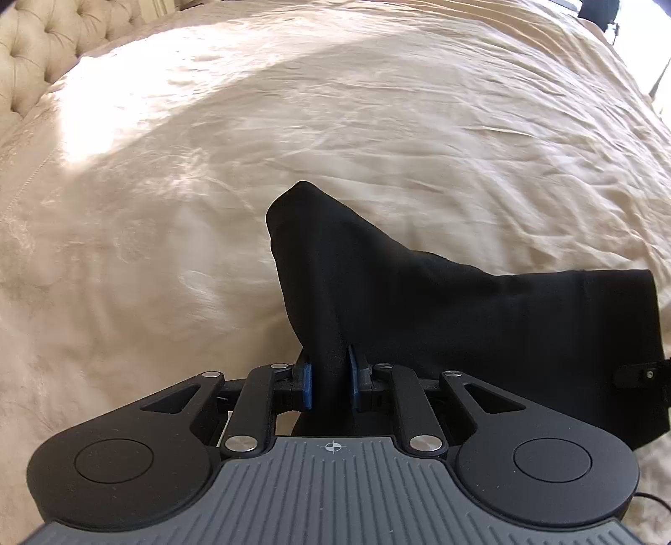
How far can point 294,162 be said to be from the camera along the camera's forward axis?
0.306 metres

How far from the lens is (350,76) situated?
42.0cm

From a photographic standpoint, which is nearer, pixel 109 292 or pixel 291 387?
pixel 291 387

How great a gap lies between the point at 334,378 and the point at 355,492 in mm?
84

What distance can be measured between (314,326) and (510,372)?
0.440 feet

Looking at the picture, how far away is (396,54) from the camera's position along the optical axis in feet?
1.554

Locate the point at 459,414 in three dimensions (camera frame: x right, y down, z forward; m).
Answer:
(0.034, 0.036, 0.075)

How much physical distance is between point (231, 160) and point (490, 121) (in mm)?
333

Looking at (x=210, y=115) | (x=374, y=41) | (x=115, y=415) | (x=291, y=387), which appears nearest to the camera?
(x=115, y=415)

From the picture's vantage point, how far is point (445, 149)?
30.7 cm

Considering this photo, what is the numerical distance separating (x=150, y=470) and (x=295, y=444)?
0.033 m

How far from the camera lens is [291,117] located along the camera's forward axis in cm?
35.7

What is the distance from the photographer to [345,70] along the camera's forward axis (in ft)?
1.422

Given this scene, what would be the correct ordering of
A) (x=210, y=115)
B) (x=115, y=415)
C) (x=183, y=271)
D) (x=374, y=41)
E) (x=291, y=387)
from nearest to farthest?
(x=115, y=415)
(x=291, y=387)
(x=183, y=271)
(x=210, y=115)
(x=374, y=41)

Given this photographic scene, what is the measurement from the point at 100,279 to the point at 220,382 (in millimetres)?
259

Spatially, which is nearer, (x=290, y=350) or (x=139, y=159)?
(x=290, y=350)

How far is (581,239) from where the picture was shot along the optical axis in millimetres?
243

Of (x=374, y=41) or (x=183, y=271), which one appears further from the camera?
(x=374, y=41)

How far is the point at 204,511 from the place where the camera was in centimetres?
4.0

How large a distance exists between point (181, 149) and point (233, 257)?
0.683ft

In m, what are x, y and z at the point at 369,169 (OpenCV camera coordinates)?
(0.034, -0.111, 0.293)

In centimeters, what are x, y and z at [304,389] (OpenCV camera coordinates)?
(-1.0, 3.6, 10.1)

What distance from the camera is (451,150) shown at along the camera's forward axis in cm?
30.7
